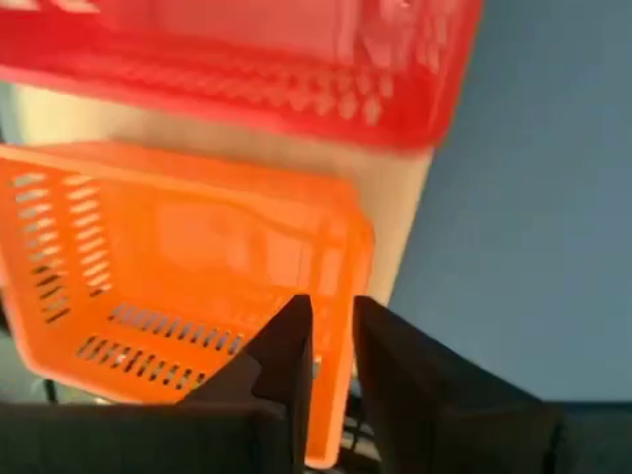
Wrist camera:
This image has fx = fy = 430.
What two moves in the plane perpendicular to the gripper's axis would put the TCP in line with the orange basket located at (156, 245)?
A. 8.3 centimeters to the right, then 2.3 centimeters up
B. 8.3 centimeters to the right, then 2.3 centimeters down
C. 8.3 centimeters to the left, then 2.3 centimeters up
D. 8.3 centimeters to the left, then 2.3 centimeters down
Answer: D.
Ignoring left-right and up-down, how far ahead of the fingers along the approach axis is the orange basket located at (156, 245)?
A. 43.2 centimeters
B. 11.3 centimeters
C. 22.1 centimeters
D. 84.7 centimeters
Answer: B.
